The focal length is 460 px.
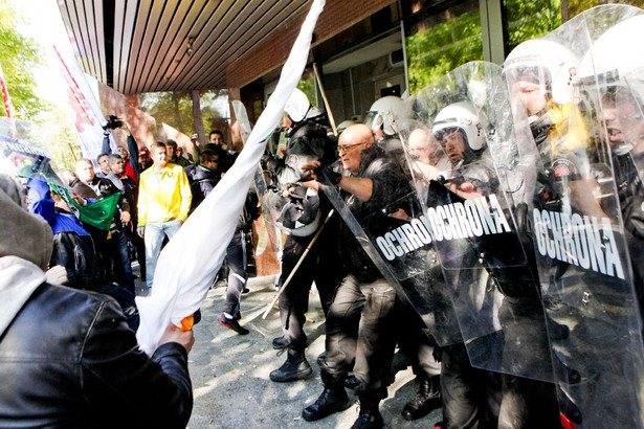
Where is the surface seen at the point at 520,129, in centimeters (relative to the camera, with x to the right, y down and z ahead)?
(69, -30, 158)

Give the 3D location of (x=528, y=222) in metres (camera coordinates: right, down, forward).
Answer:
(0.76, 0.03, 1.68)

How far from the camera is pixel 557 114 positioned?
4.58 feet

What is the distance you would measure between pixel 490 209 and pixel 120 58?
436 inches

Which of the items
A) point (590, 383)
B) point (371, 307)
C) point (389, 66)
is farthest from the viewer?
point (389, 66)

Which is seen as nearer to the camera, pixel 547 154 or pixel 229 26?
pixel 547 154

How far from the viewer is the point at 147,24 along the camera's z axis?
830 centimetres

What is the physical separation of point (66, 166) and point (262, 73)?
595 centimetres

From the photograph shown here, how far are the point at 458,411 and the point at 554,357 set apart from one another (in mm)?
976

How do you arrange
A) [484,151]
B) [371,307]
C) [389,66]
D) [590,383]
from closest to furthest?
[590,383], [484,151], [371,307], [389,66]

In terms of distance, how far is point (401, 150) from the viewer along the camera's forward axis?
2492 mm

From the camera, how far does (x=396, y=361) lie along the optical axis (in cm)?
383

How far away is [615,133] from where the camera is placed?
1112mm

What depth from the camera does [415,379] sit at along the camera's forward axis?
11.4 feet

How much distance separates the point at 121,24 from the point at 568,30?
8.59 m

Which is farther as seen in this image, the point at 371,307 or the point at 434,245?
the point at 371,307

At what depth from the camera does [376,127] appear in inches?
188

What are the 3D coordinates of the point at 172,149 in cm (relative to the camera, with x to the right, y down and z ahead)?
(-199, -87, 606)

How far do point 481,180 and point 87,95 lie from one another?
6884 mm

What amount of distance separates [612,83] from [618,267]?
44 cm

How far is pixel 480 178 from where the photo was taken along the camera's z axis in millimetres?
1812

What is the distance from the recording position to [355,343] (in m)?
3.06

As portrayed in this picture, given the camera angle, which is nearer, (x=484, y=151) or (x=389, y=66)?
(x=484, y=151)
